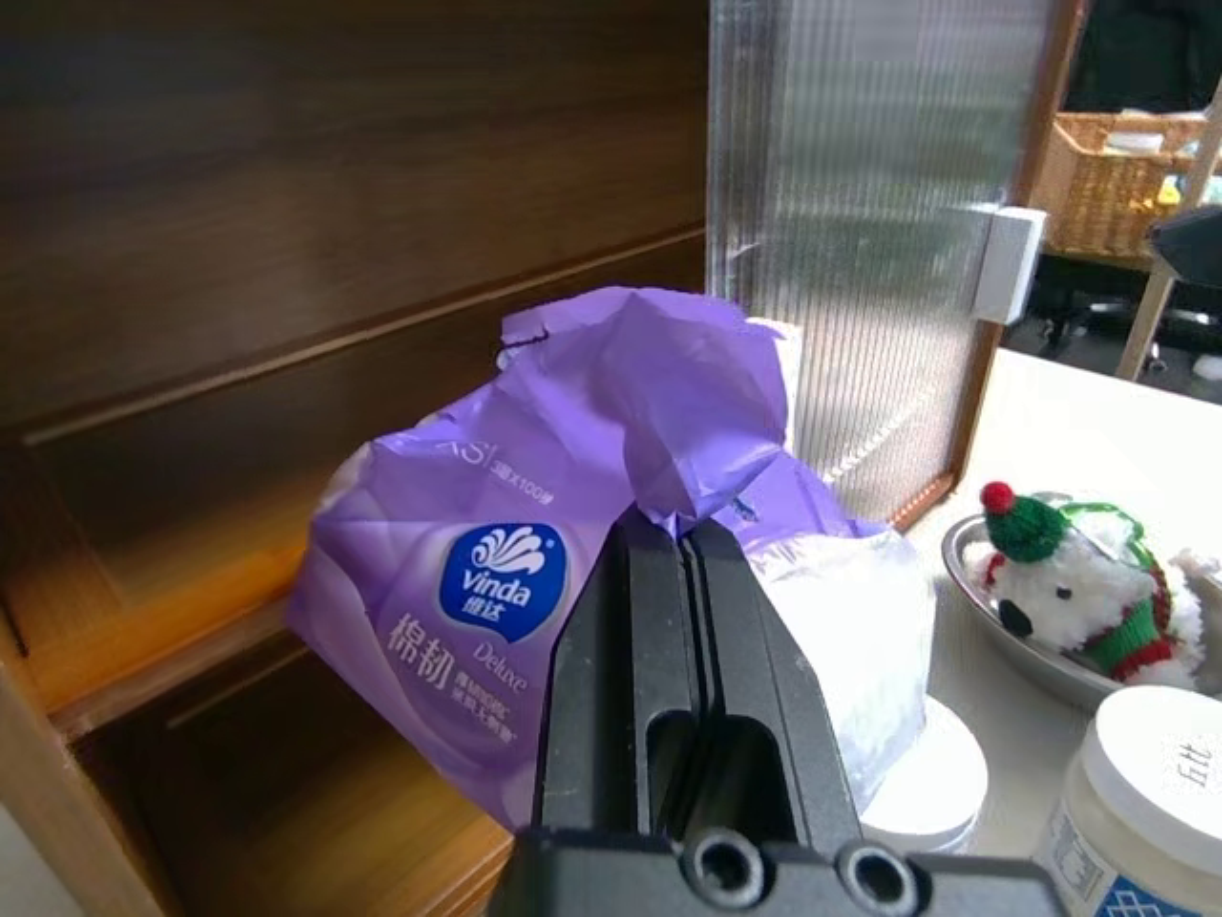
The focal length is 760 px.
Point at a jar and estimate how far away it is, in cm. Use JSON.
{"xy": [1131, 849], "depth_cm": 23.2}
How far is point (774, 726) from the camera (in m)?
0.07
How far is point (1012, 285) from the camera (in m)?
0.38
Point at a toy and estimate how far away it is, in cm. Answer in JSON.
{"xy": [1075, 581], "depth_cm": 35.5}
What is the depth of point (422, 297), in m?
0.38
